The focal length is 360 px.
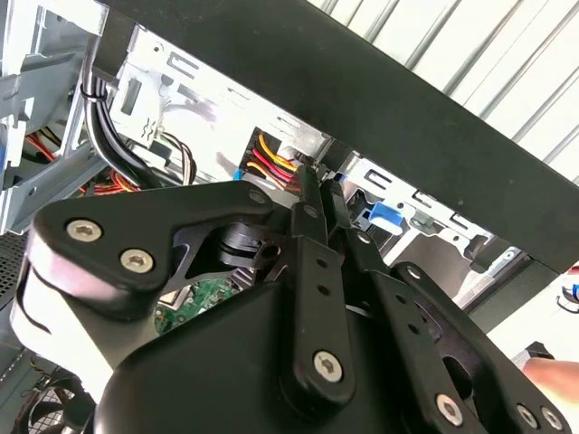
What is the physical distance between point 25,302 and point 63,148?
16.4 centimetres

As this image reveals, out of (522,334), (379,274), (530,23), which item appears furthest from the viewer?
(522,334)

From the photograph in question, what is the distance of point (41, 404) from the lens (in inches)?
13.58

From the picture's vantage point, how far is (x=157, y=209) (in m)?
0.087

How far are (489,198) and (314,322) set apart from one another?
11.6cm

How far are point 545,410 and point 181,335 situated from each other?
8.4 cm

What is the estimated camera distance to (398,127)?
0.139 metres

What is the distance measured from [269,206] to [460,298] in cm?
13.0

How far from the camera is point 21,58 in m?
0.141

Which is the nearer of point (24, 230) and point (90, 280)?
point (90, 280)

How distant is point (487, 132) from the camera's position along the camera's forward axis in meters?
0.138

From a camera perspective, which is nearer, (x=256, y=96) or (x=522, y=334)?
(x=256, y=96)

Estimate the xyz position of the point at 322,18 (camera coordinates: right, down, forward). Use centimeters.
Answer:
(1.2, -6.7, 12.2)

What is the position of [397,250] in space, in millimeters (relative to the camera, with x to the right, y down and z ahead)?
(58, 19, 192)

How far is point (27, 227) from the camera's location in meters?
0.202

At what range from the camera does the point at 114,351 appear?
6.5 cm

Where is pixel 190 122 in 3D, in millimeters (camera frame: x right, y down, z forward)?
(-87, -82, 317)

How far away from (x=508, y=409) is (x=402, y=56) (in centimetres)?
27.4

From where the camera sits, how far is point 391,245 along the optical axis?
0.191 meters

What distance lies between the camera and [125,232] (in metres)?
0.076

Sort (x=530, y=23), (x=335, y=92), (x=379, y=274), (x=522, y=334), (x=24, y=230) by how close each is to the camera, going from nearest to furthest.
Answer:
(x=379, y=274), (x=335, y=92), (x=24, y=230), (x=530, y=23), (x=522, y=334)

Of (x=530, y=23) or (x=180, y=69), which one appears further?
(x=530, y=23)

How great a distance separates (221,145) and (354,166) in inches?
7.91
